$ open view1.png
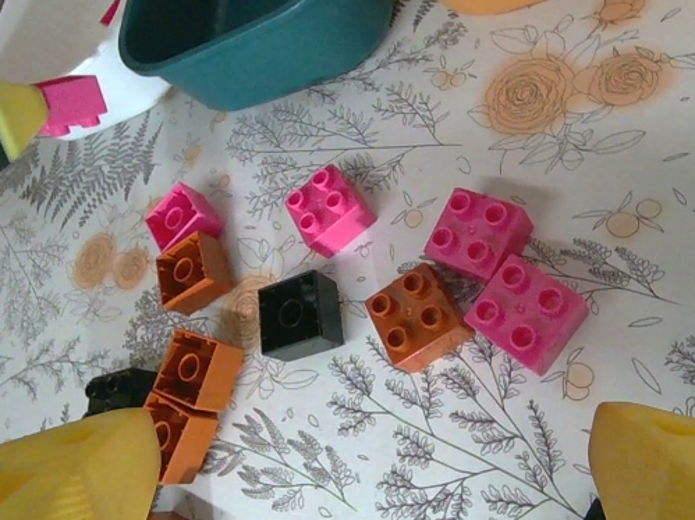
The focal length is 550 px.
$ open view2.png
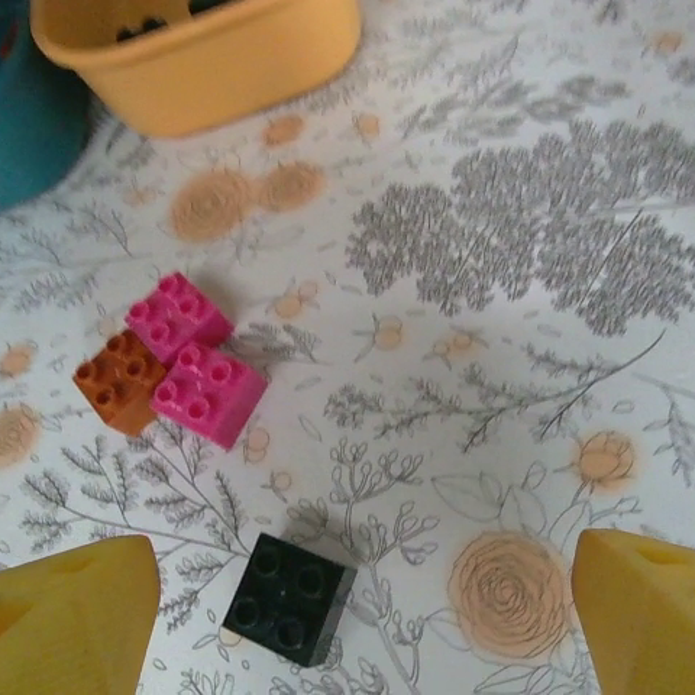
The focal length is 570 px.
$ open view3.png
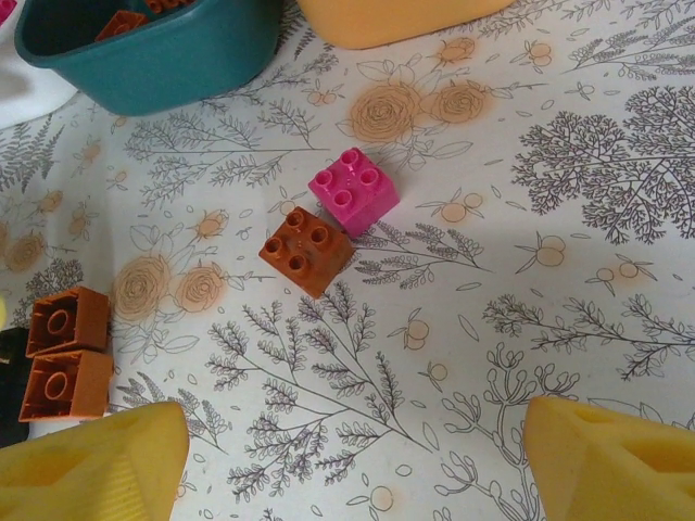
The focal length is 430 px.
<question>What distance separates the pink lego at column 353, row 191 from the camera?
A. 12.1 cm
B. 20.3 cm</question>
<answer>B</answer>
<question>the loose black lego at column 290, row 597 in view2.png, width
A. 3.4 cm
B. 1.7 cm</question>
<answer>A</answer>
